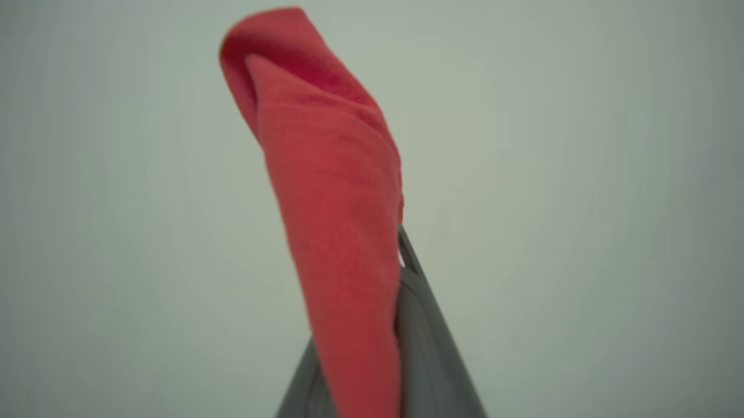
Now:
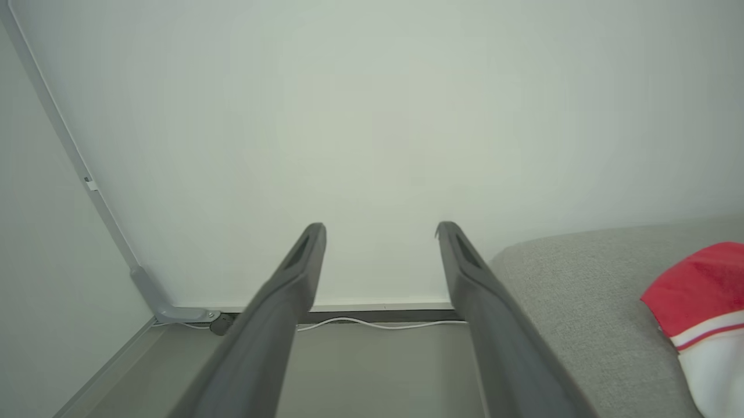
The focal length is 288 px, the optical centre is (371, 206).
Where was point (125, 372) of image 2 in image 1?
out of view
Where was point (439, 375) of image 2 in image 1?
out of view
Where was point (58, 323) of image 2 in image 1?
out of view
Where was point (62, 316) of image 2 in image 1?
out of view
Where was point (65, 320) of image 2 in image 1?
out of view
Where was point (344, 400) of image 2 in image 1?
out of view
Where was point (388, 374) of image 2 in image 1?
out of view
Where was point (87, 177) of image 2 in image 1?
out of view
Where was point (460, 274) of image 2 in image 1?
on the gripper
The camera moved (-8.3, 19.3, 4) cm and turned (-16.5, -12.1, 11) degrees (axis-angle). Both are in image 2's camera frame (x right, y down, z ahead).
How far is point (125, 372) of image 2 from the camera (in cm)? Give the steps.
In image 1: out of view, so can't triangulate
Depth by eye ≈ 75.0 cm
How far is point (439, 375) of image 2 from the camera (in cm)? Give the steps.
In image 1: out of view, so can't triangulate
Depth by eye ≈ 60.4 cm
